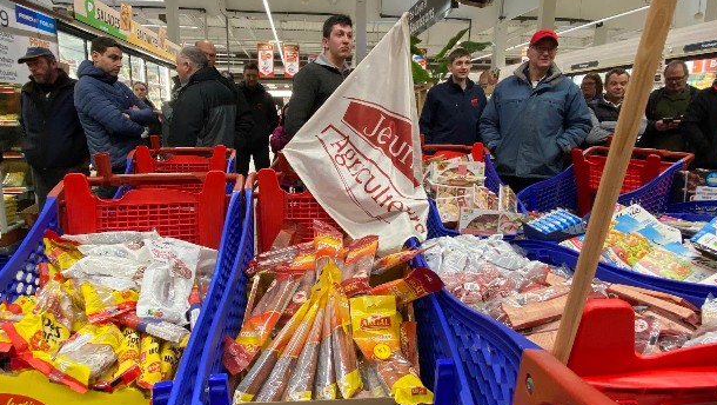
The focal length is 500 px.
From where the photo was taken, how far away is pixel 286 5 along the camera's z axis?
13873 millimetres

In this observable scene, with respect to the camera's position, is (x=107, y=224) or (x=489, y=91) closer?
(x=107, y=224)

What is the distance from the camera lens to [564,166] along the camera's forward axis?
406 cm

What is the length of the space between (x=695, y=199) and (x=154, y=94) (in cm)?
1089

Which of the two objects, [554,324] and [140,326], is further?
[140,326]

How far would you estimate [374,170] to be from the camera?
6.46 feet

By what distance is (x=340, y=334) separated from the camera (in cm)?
139

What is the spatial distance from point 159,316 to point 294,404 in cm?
55

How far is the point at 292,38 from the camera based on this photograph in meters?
19.6

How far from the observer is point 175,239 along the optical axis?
177cm

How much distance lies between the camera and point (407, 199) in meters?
1.98

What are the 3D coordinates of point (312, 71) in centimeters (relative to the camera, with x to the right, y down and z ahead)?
(-26, -74, 282)

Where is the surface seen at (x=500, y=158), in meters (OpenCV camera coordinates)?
(0.95, -0.30, 3.39)

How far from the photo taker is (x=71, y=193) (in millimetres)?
1834

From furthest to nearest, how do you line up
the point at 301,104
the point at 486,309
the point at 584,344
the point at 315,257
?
the point at 301,104
the point at 315,257
the point at 486,309
the point at 584,344

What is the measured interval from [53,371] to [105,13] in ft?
24.0

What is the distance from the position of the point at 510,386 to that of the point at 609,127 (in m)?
3.68

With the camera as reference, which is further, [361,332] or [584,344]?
[361,332]

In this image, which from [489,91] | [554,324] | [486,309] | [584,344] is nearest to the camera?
[584,344]

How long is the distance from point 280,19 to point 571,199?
1398cm

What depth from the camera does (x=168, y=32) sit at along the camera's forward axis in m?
10.2

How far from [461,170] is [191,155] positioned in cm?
182

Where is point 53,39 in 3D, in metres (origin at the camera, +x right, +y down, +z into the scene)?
(-3.60, -1.92, 5.85)
